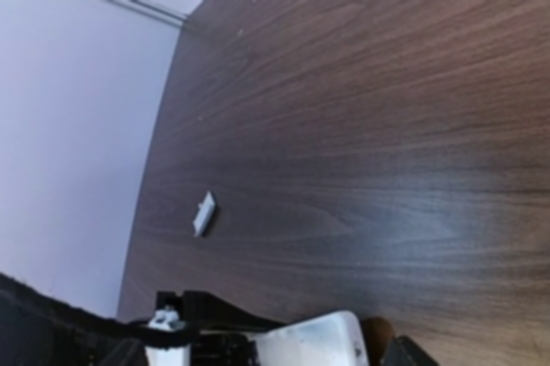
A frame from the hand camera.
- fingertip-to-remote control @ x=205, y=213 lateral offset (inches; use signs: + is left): +2.6
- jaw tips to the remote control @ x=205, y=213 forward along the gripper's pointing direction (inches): 13.1
